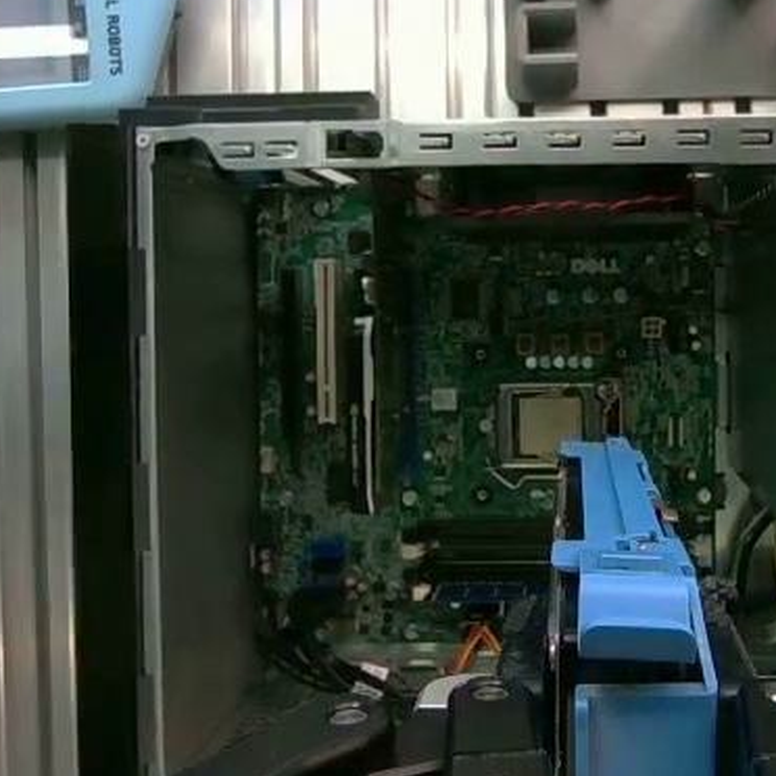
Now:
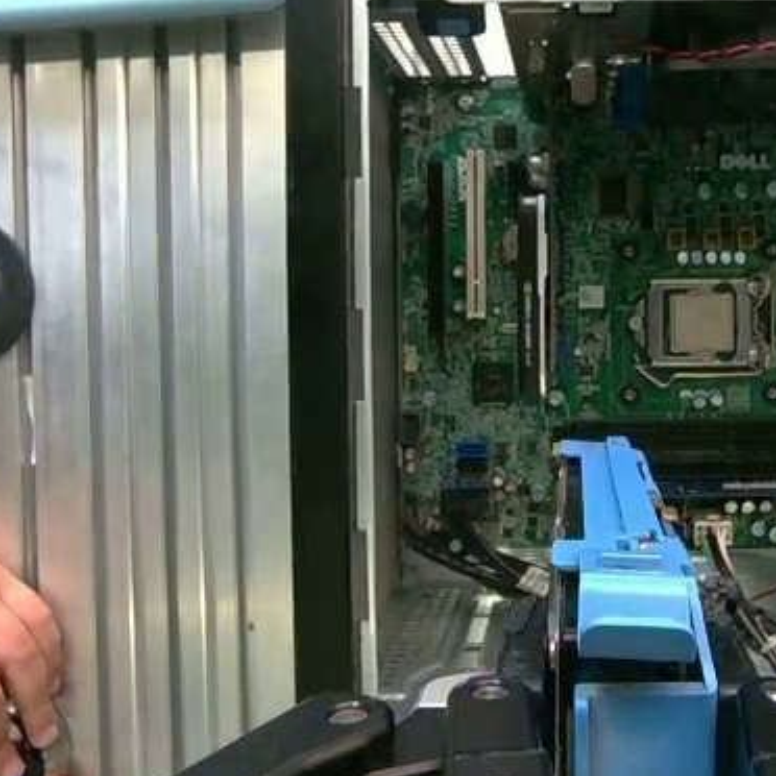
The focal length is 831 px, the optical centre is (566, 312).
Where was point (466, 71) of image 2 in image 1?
[313, 183]
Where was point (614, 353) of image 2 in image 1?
[466, 454]
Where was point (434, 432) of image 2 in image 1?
[292, 531]
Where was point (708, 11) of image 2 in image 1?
[484, 169]
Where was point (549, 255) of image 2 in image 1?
[376, 374]
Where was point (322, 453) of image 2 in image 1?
[107, 603]
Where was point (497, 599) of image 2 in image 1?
[347, 697]
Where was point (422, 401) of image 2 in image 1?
[279, 501]
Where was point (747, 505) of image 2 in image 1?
hidden
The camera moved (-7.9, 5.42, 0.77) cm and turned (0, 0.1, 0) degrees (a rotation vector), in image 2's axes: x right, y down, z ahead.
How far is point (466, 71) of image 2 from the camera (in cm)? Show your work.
Match in image 1: (313, 183)
Lens distortion: small
Corrected for the turn = (313, 183) rotated by (0, -0.1, 0) degrees = (311, 183)
Disparity in x = 311 - 466 = -155 px
Pixels from centre = 311 - 566 = -255 px
Depth = (focal length × move right - pixels from centre × move ahead) / disparity = (831 × (-7.9) - (-255) × 0.77) / (-155) = (-6564.9 - (-196.35)) / (-155) = -6368.55 / (-155) = 41.1 cm
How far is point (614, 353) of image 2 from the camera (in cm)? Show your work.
Match in image 1: (466, 454)
Lens distortion: small
Corrected for the turn = (466, 454) rotated by (0, -0.1, 0) degrees = (465, 454)
Disparity in x = 465 - 614 = -149 px
Pixels from centre = 465 - 566 = -101 px
Depth = (focal length × move right - pixels from centre × move ahead) / disparity = (831 × (-7.9) - (-101) × 0.77) / (-149) = (-6564.9 - (-77.77)) / (-149) = -6487.13 / (-149) = 43.5 cm
